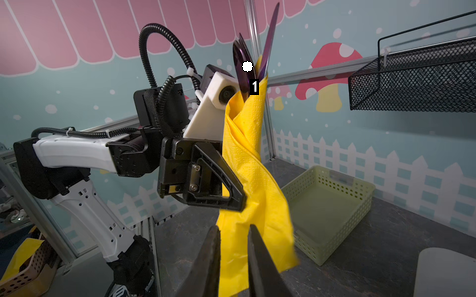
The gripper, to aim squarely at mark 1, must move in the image up.
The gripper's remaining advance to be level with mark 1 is 9 cm.
